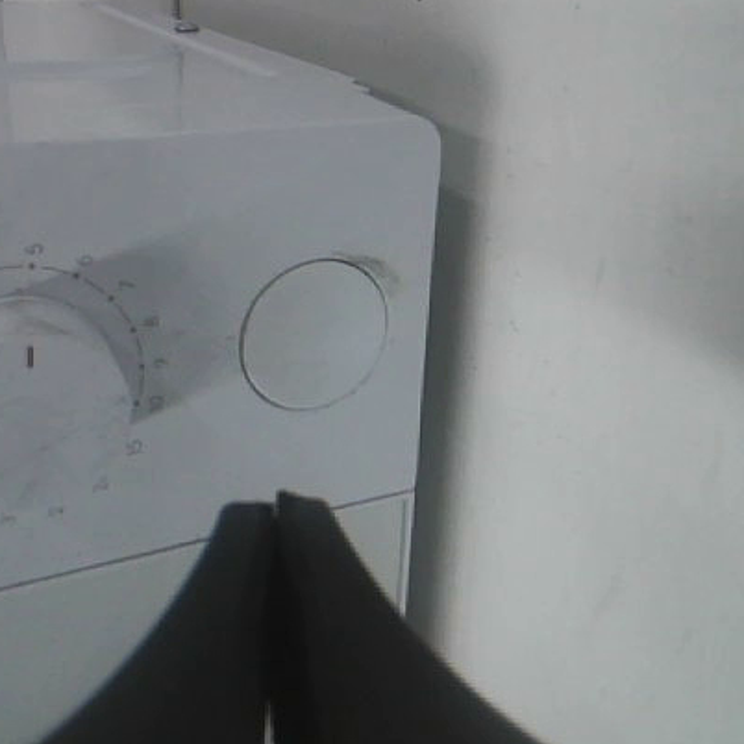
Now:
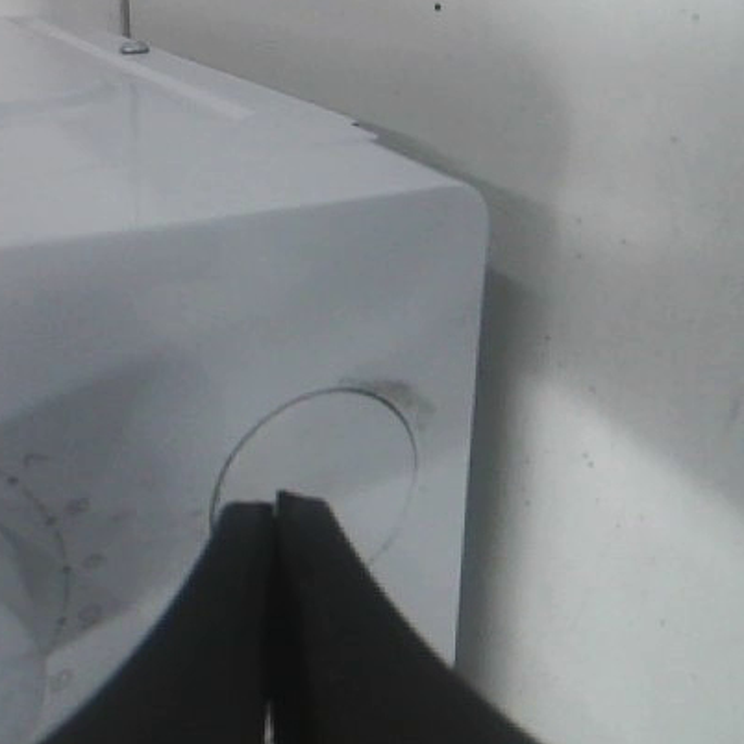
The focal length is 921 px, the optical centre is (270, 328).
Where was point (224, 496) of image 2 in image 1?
[250, 329]
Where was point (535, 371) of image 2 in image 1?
[479, 266]
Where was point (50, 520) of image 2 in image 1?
[133, 330]
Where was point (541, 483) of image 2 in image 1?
[481, 350]
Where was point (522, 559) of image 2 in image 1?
[467, 411]
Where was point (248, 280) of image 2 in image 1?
[272, 174]
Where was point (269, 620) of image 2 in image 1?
on the gripper
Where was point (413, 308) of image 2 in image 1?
[387, 205]
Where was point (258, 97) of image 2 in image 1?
[285, 64]
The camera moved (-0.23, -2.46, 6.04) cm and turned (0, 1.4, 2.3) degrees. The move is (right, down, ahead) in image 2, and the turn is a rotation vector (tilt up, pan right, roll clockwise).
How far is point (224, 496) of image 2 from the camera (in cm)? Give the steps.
In image 1: (250, 329)
Lens distortion: small
Corrected for the turn = (250, 329) rotated by (0, -1.4, -2.3) degrees = (228, 330)
Parallax in y = 330 − 496 = -166 px
Pixels from centre = 330 − 328 = 2 px
Depth = (focal length × move down − pixels from centre × move ahead) / parallax = (921 × (-2.46) − 2 × 6.04) / (-166) = (-2265.66 − 12.08) / (-166) = -2277.74 / (-166) = 13.7 cm
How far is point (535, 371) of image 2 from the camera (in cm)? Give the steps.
In image 1: (479, 266)
Lens distortion: small
Corrected for the turn = (479, 266) rotated by (0, -1.4, -2.3) degrees = (453, 258)
Parallax in y = 258 − 371 = -113 px
Pixels from centre = 258 − 328 = -70 px
Depth = (focal length × move down − pixels from centre × move ahead) / parallax = (921 × (-2.46) − (-70) × 6.04) / (-113) = (-2265.66 − (-422.8)) / (-113) = -1842.86 / (-113) = 16.3 cm
